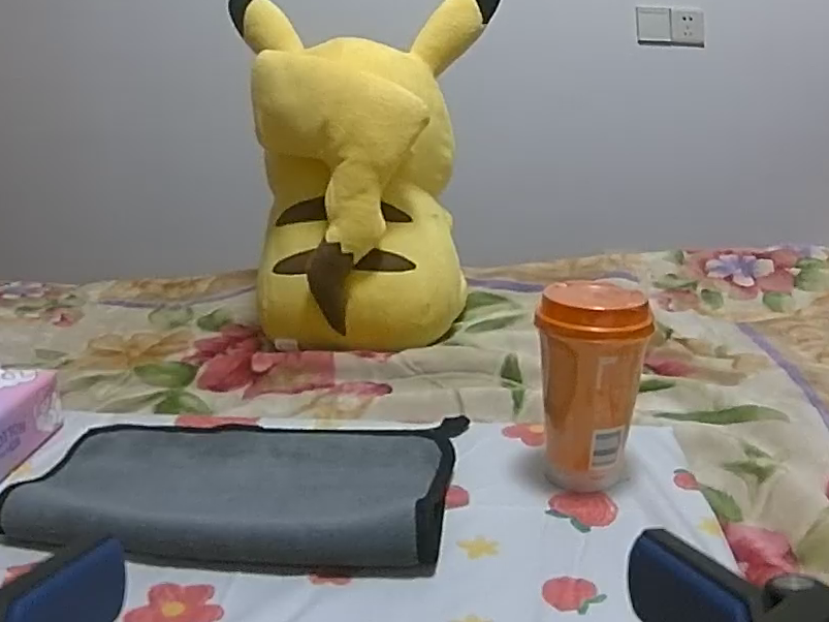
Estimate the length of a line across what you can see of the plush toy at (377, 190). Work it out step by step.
True span: about 34.5 cm
Endpoints: (368, 41), (387, 349)
Span in the image = sqrt((387 - 368)^2 + (349 - 41)^2) = 309 px
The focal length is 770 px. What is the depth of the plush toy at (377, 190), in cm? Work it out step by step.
Distance = focal length * true span / span in the image = 770 * 34.5 / 309 = 86.0 cm
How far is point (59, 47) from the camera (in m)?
1.712
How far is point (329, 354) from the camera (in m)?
0.811
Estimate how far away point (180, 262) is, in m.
1.882
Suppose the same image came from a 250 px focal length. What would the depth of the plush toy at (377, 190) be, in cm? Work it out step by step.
Distance = focal length * true span / span in the image = 250 * 34.5 / 309 = 27.9 cm
